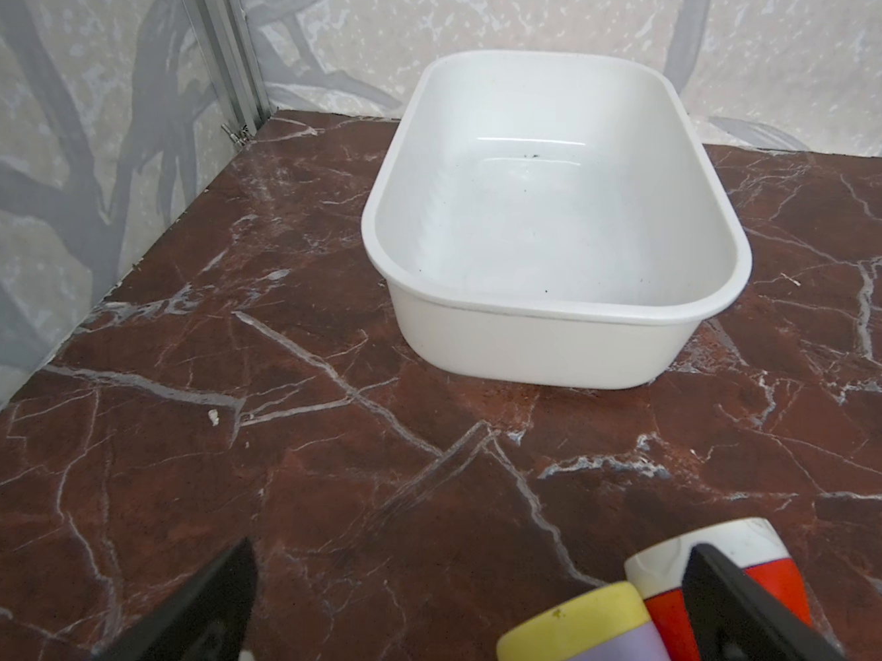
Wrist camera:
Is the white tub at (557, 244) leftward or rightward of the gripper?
right
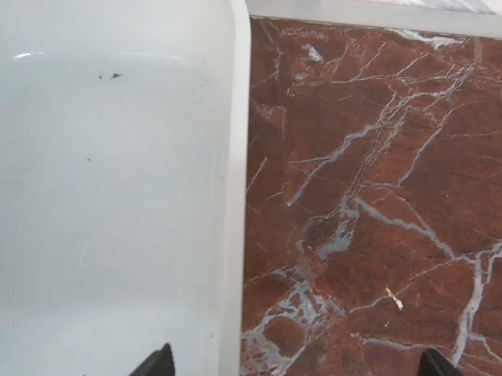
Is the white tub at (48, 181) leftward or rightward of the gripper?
left
